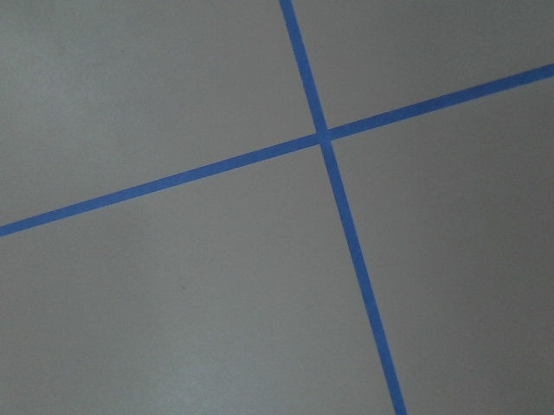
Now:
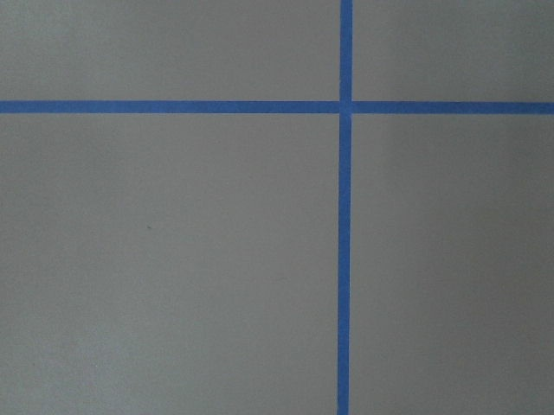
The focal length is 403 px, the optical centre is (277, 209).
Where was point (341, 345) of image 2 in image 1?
[382, 357]
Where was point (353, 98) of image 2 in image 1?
[328, 127]
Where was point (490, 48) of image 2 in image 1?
[448, 39]
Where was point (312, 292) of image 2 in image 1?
[340, 313]
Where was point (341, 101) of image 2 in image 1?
[318, 132]
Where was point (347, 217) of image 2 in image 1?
[354, 236]
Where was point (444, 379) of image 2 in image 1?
[497, 371]
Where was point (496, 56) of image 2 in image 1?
[456, 44]
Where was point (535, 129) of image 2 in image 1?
[519, 101]
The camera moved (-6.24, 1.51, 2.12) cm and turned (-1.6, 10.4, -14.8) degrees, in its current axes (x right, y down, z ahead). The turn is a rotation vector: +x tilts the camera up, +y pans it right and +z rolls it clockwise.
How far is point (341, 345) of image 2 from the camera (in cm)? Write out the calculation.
Same point in image 1: (382, 357)
Lens distortion: small
Corrected for the turn = (382, 357) rotated by (1.6, -10.4, 14.8) degrees = (269, 353)
Parallax in x = 269 - 341 = -72 px
Pixels from centre = 269 - 277 = -8 px
Depth = (focal length × move right - pixels from centre × move ahead) / parallax = (403 × (-6.24) - (-8) × 2.12) / (-72) = (-2514.72 - (-16.96)) / (-72) = -2497.76 / (-72) = 34.7 cm
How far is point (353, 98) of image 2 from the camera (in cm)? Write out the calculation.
Same point in image 1: (328, 127)
Lens distortion: small
Corrected for the turn = (328, 127) rotated by (1.6, -10.4, 14.8) degrees = (276, 123)
Parallax in x = 276 - 353 = -77 px
Pixels from centre = 276 - 277 = -1 px
Depth = (focal length × move right - pixels from centre × move ahead) / parallax = (403 × (-6.24) - (-1) × 2.12) / (-77) = (-2514.72 - (-2.12)) / (-77) = -2512.6 / (-77) = 32.6 cm
